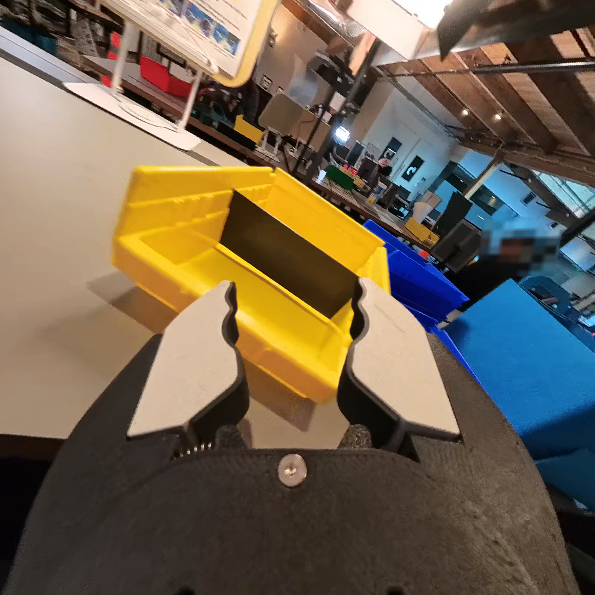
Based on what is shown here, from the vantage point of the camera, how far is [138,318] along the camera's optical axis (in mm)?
206

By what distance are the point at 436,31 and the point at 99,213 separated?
800mm

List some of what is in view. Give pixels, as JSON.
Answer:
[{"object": "yellow bin", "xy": [180, 267]}]

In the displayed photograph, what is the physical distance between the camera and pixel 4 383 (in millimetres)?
138

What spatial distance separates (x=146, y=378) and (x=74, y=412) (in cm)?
11.7

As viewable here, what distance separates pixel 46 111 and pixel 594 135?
7.305 m

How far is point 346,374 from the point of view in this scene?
75 mm

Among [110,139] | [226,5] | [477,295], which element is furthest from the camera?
[477,295]

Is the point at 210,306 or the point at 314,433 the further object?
the point at 314,433

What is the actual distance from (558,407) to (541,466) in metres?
0.141

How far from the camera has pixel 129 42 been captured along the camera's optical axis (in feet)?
1.720

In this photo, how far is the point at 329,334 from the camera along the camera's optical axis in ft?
0.992

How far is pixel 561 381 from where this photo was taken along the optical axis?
45.7 cm

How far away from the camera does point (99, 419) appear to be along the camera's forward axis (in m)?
0.063

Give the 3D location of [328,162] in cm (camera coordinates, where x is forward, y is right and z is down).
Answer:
(229.0, 28.3, -123.8)

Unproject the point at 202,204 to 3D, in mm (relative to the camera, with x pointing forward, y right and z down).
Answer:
(248, -94, -92)

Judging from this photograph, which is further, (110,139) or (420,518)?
(110,139)

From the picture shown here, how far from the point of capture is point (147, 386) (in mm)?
71
